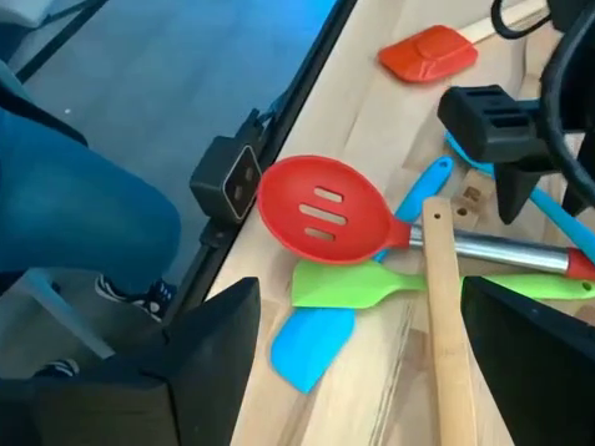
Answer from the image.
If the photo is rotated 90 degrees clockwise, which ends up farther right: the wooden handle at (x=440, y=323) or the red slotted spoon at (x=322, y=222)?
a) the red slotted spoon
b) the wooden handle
a
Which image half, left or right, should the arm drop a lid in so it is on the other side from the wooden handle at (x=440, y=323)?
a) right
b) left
b
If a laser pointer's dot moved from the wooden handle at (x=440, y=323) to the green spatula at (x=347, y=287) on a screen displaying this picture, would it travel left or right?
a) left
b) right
a
